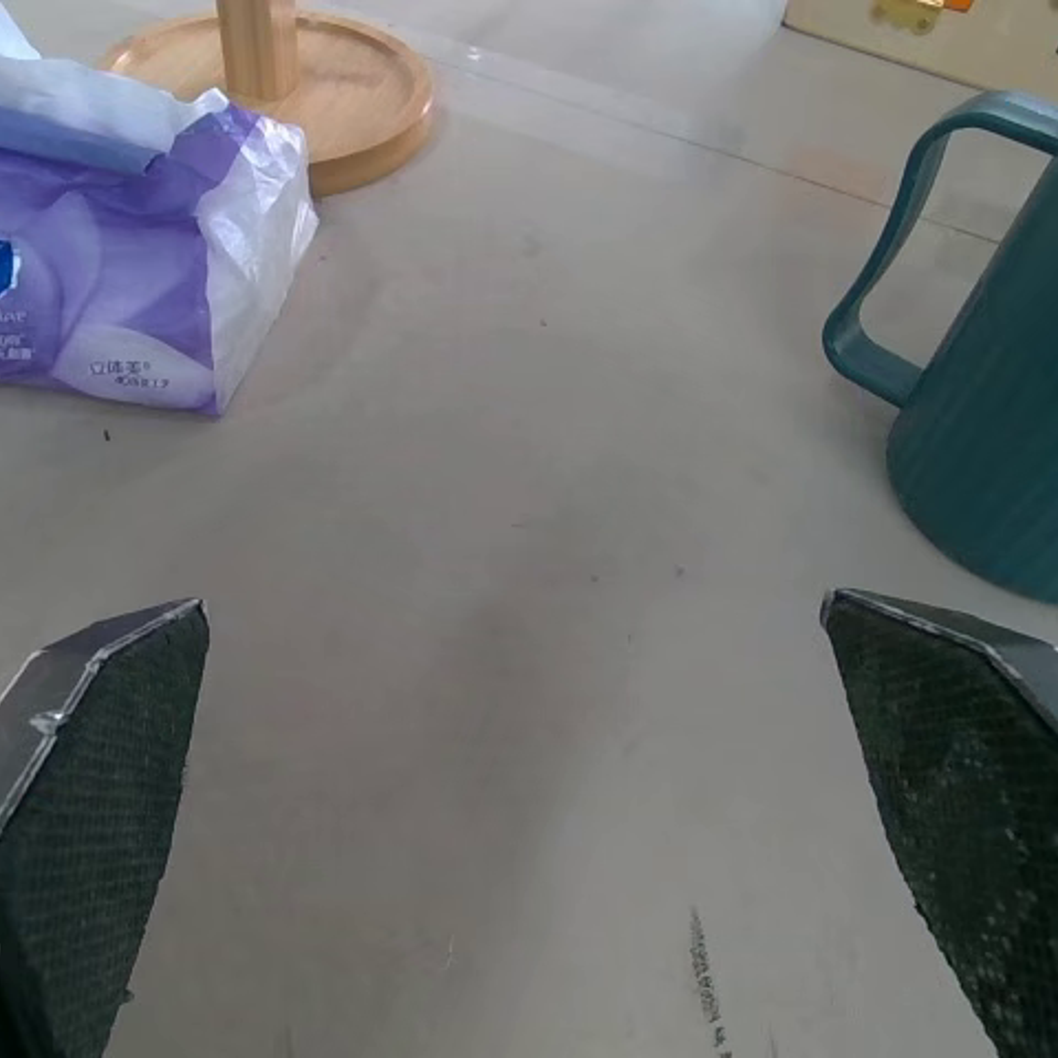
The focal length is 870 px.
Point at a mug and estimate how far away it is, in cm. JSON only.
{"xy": [1017, 446], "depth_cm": 18.2}
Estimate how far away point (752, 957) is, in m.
0.142
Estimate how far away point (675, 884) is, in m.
0.149
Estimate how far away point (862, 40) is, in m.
0.371
